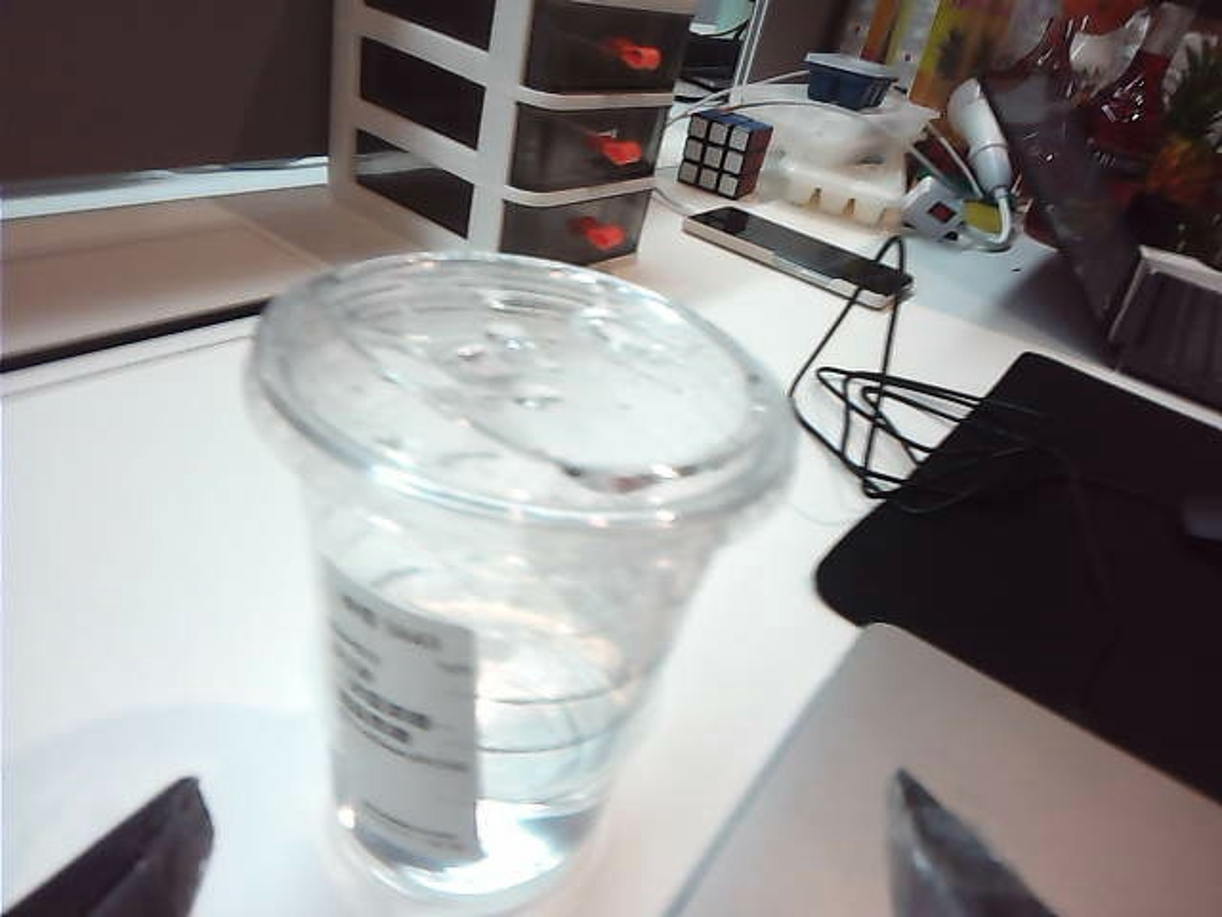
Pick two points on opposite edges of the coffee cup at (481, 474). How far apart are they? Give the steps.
Physical size ≈ 10.7 cm
Opposite edges: (332, 733), (597, 273)
Size in pixels = √((597 - 332)² + (733 - 273)²) = 531 px
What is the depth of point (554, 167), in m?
0.47
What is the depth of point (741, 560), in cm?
32.5
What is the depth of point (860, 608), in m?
0.30
